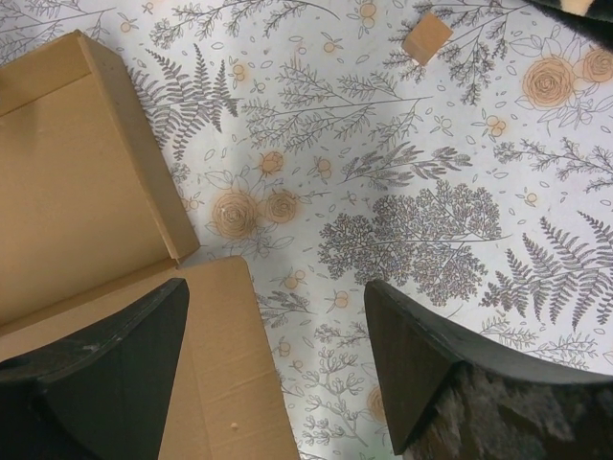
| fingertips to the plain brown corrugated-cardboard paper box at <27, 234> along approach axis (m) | 0.167 |
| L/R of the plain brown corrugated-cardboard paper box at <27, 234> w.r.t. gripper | left |
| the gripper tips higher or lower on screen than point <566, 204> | lower |
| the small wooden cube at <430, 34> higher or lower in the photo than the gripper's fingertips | higher |
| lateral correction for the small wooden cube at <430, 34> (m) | 0.116 right |
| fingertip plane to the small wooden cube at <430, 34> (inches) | 9.2 |
